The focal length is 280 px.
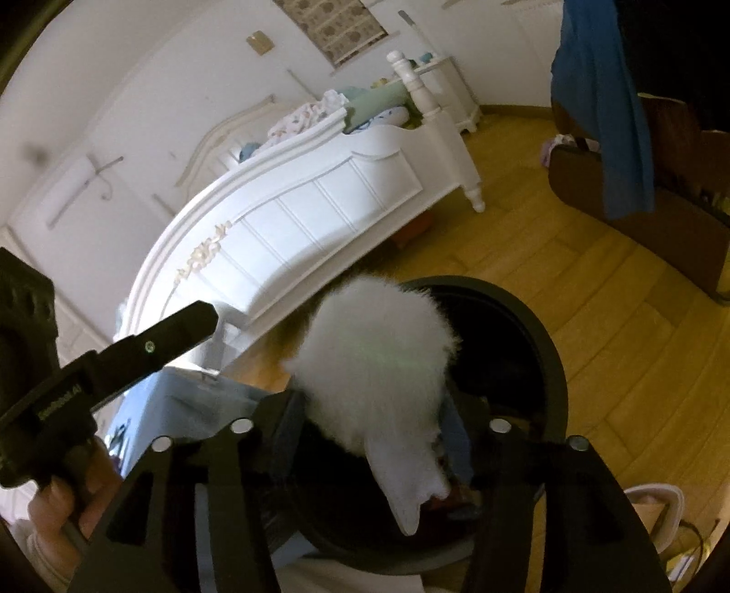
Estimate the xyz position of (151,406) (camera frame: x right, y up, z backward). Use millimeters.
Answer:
(-258, -122, -250)

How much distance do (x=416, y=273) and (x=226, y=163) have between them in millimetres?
2419

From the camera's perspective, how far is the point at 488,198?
3.534ft

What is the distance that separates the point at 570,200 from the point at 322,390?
1037mm

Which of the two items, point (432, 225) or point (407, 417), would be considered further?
point (432, 225)

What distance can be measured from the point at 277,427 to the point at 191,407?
0.26 meters

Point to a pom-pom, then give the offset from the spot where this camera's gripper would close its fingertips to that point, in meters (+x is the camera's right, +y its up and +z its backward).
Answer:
[374,361], offset (0.002, 0.014, 0.019)

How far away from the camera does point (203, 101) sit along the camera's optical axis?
1906 millimetres

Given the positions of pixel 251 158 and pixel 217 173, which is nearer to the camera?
pixel 251 158

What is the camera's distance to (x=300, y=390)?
115 millimetres

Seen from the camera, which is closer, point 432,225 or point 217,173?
point 432,225

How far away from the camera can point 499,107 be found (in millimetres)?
1551

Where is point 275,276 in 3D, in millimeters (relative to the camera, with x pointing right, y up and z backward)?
(-337, 106, -1010)

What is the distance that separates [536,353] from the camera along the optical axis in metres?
0.17

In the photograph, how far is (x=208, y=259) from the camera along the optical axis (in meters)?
0.88

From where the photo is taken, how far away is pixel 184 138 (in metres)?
2.05

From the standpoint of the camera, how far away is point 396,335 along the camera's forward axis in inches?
4.56

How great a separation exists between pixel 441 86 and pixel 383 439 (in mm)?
2103
